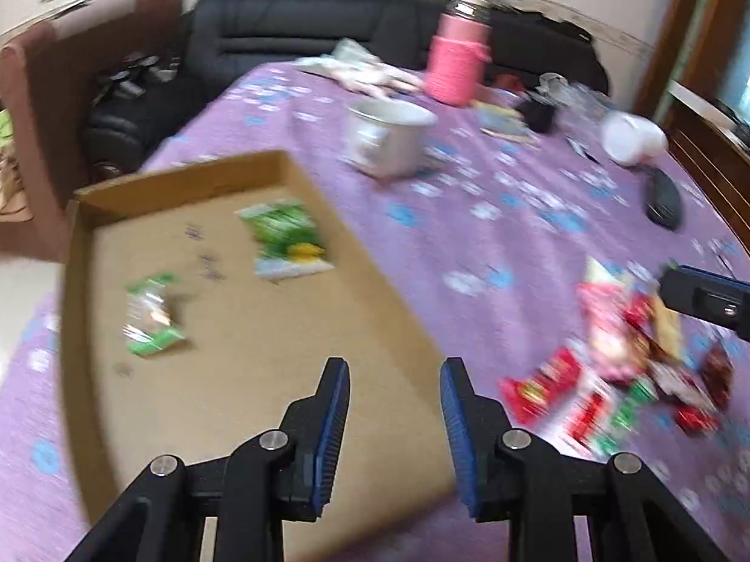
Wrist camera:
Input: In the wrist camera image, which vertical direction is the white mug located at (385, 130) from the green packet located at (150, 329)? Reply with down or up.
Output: up
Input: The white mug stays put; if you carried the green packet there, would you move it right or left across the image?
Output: right
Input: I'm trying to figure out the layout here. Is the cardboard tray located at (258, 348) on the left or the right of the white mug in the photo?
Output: left
